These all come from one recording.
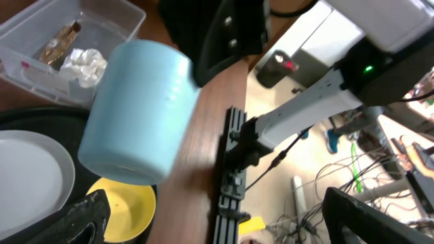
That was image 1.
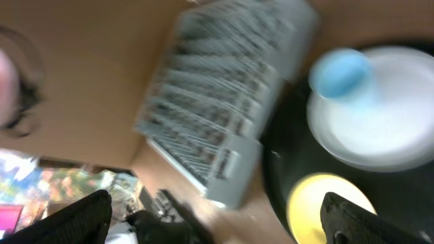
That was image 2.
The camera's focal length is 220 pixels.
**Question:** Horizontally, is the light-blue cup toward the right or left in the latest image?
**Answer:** Right.

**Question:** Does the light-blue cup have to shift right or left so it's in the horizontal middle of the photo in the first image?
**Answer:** Right.

